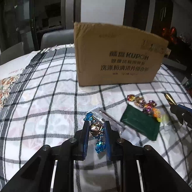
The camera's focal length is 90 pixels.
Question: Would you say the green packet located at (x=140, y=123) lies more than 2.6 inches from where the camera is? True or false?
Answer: true

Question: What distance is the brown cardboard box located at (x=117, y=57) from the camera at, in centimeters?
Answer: 18 centimeters

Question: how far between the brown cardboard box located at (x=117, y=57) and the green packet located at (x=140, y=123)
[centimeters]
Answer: 14 centimeters

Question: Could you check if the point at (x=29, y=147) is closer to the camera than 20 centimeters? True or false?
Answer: true

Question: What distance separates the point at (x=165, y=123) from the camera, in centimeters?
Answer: 16 centimeters

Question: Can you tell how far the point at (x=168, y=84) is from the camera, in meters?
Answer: 0.27 meters

